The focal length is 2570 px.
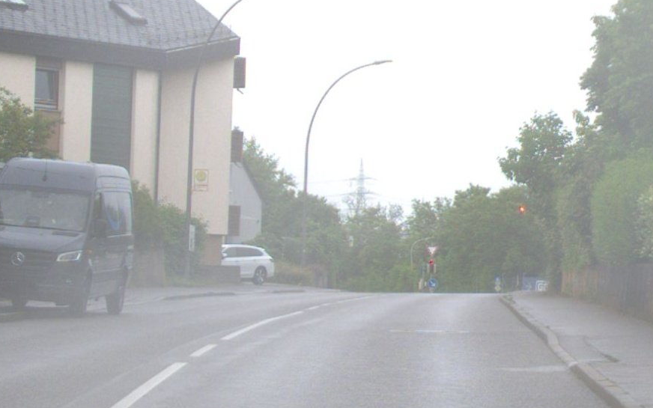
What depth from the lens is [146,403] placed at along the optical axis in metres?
21.2

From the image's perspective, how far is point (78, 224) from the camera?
43.1 m

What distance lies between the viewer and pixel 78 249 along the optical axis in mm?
42379

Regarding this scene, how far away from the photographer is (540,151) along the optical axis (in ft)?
237

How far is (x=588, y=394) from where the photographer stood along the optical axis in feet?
76.4
